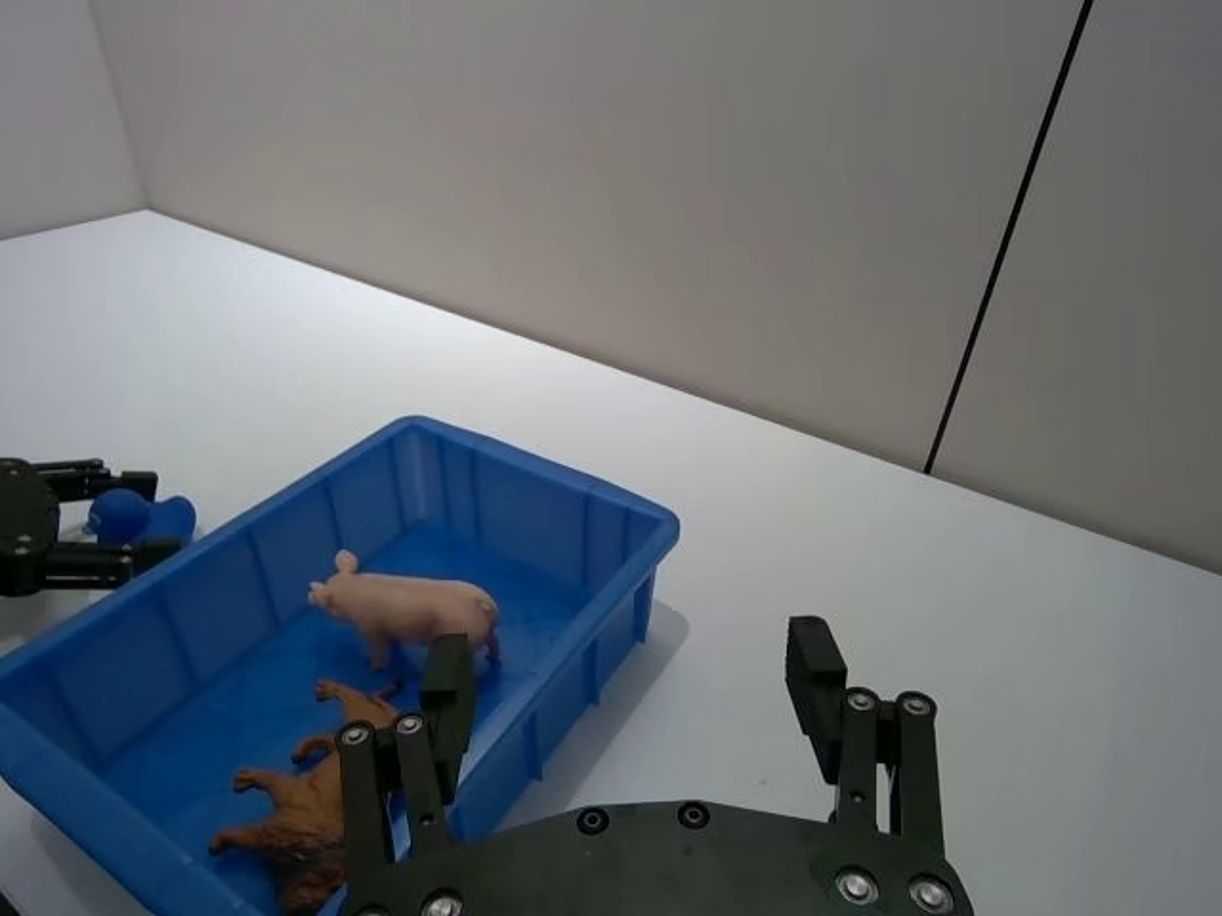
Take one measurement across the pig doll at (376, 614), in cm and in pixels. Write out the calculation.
Physical size ~ 9.2 cm
Opposite edges: (309, 596), (499, 647)
Apparent size = sqrt((499 - 309)**2 + (647 - 596)**2) = 197 px
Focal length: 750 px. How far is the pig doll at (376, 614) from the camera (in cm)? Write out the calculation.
Distance = focal length * physical size / apparent size = 750 * 9.2 / 197 = 35.0 cm
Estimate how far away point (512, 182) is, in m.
0.630
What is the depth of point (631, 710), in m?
0.356
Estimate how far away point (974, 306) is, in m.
0.474
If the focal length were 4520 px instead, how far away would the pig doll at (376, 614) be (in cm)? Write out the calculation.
Distance = focal length * physical size / apparent size = 4520 * 9.2 / 197 = 211.1 cm
